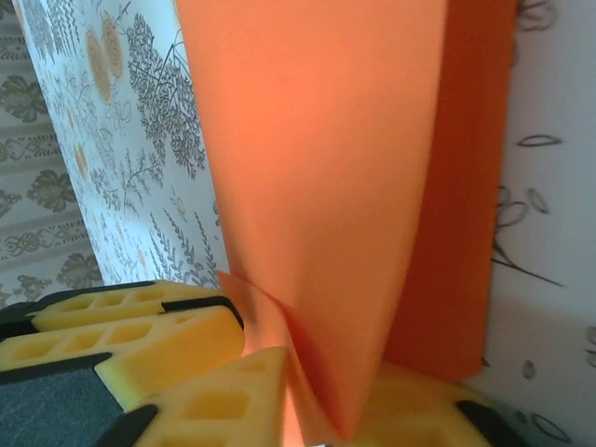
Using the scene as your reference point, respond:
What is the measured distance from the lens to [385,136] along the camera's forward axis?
2.33 inches

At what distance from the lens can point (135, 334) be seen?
10.1cm

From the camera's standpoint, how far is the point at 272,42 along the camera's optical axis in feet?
0.253

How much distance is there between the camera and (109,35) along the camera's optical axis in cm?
17.9

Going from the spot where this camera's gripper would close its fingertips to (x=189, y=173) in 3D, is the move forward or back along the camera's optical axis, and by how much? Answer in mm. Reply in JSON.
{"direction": "forward", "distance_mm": 53}

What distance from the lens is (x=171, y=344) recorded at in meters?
0.093

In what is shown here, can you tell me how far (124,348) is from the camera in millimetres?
89

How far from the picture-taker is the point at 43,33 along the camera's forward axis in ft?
1.090

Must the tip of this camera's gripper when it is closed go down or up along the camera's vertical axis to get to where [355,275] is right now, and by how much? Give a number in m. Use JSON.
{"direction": "up", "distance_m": 0.026}

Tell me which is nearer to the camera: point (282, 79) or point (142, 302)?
point (282, 79)

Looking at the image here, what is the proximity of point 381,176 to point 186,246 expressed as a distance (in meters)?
0.135

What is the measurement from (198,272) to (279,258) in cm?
8.8

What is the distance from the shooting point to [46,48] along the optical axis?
0.349 m

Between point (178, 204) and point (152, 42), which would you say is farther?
point (178, 204)

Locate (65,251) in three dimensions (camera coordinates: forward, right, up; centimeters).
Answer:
(59.9, -39.1, -4.8)

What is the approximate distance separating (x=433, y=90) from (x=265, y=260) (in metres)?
0.068

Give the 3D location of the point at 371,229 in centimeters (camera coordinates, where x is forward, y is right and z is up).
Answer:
(6.6, 1.3, -0.1)

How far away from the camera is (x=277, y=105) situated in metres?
0.081

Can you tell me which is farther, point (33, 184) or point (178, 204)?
point (33, 184)

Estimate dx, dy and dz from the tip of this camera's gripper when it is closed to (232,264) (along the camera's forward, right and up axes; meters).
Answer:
(0.038, -0.026, 0.021)

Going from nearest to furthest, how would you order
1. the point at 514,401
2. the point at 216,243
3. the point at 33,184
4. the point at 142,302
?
the point at 514,401 < the point at 142,302 < the point at 216,243 < the point at 33,184

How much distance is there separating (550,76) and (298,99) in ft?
0.146

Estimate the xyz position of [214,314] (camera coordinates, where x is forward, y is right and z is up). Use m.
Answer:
(0.106, -0.025, -0.027)

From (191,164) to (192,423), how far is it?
0.103 metres

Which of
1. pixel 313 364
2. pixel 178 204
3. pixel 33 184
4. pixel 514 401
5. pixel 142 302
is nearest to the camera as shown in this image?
pixel 514 401

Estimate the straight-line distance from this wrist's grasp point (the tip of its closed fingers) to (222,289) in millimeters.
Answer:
70
